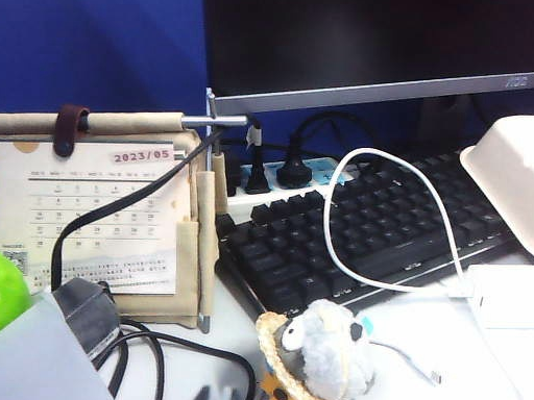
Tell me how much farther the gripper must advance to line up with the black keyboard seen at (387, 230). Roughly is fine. 29 centimetres forward.
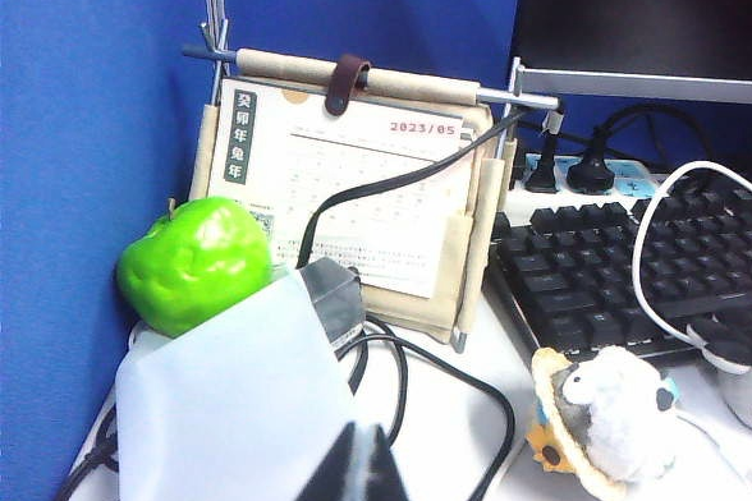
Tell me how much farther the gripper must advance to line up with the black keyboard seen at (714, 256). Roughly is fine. 28 centimetres forward.
